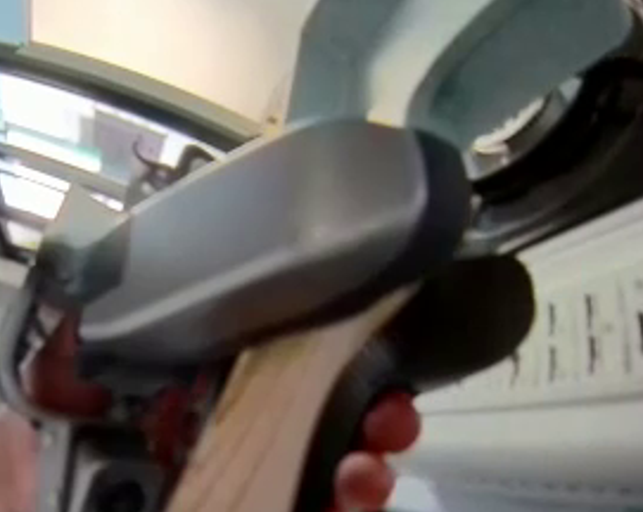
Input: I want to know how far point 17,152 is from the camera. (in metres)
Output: Around 1.82 metres
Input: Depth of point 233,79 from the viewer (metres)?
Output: Around 1.59 metres
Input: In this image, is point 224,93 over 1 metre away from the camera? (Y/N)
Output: Y
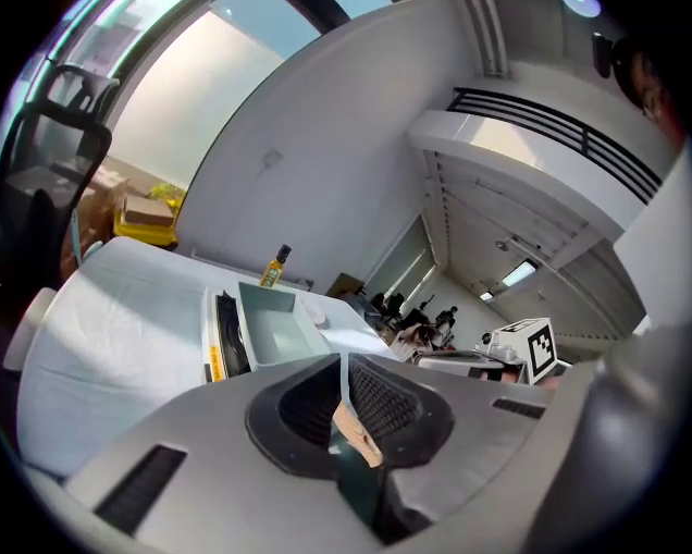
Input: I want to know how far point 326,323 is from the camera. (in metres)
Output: Around 0.69 metres
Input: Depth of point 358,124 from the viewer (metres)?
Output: Around 1.03 metres
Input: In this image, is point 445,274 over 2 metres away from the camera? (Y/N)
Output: Y
